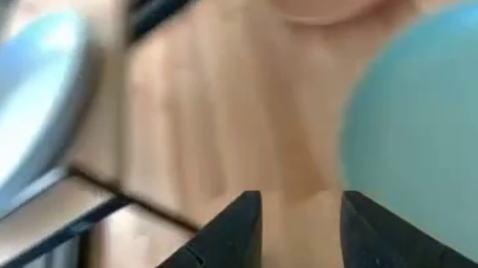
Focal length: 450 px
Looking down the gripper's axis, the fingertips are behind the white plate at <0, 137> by 256 millimeters.
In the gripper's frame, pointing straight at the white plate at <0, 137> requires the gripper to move down.
